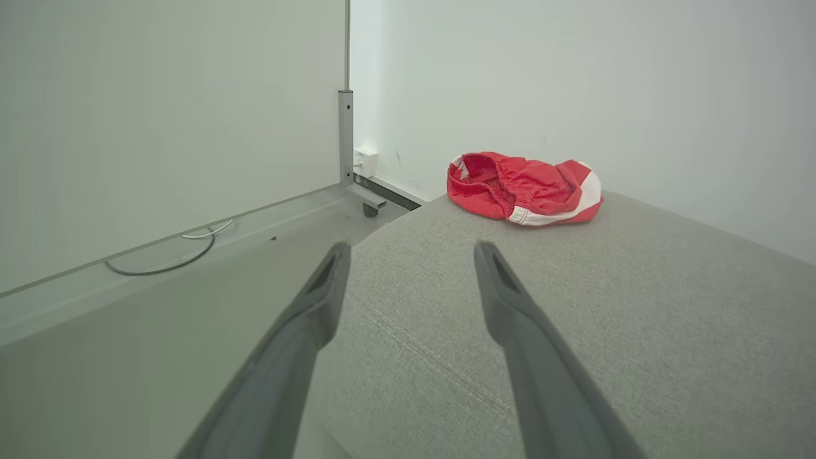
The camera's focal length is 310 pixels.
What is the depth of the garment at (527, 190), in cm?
42.5
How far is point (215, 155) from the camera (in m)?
0.71
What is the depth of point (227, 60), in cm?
64.9
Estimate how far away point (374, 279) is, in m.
0.32
